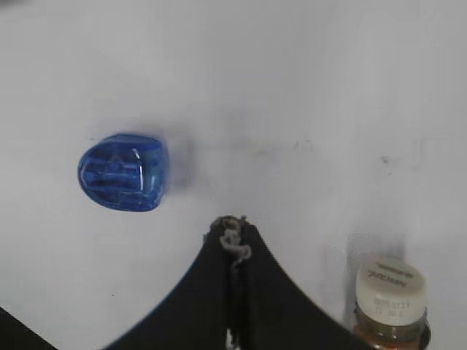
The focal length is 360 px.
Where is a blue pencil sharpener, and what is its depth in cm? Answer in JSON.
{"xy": [122, 172], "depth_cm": 17.7}
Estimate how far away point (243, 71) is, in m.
0.172
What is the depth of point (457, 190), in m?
0.189
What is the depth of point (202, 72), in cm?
17.3
